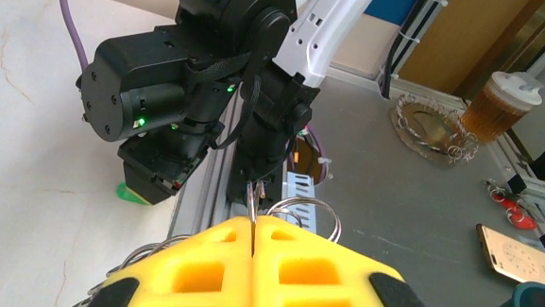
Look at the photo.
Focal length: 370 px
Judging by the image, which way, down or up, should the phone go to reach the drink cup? up
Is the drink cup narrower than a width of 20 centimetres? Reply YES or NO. YES
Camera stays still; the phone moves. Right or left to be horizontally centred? left
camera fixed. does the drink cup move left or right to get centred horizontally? left
